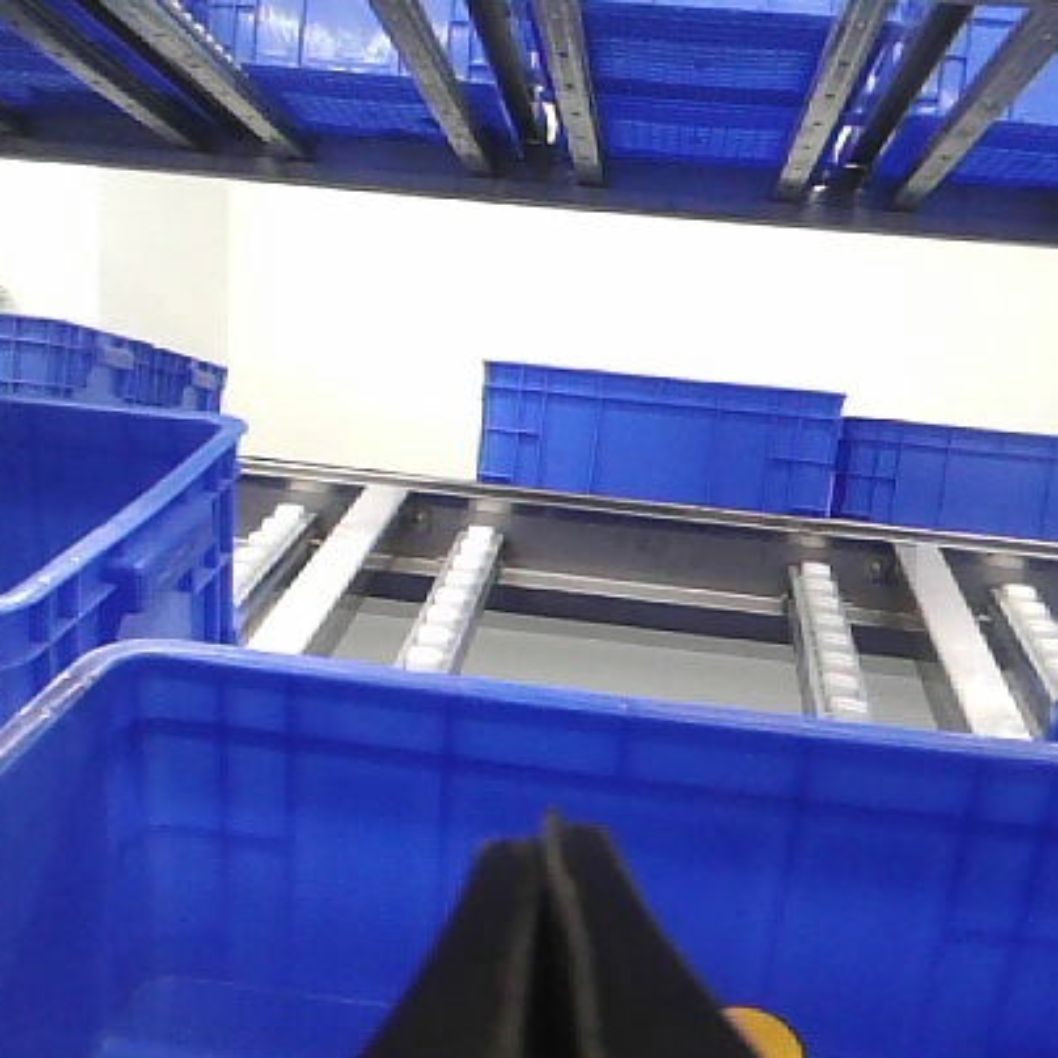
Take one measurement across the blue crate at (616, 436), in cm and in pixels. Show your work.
True span ≈ 39.8 cm
Edge pixels: (484, 420), (833, 455)
Apparent span = √((833 - 484)² + (455 - 420)²) = 351 px
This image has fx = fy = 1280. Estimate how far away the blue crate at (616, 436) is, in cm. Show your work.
Distance from the camera = focal length · true span / apparent span = 1280 · 39.8 / 351 = 145.1 cm
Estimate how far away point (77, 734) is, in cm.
47.6
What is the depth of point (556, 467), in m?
1.48
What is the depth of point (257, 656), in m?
0.51
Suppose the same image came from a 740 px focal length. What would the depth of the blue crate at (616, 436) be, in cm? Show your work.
Distance from the camera = focal length · true span / apparent span = 740 · 39.8 / 351 = 83.9 cm
